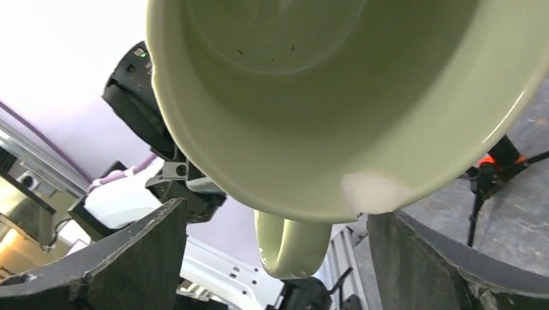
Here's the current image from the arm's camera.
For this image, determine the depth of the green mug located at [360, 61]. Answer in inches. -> Approx. 5.8 in
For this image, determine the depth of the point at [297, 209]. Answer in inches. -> Approx. 3.8 in
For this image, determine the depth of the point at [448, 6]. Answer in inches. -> Approx. 4.8 in
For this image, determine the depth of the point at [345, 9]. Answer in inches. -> Approx. 6.0 in
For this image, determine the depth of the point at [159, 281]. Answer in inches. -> Approx. 4.5 in
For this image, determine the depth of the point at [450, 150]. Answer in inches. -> Approx. 4.2 in
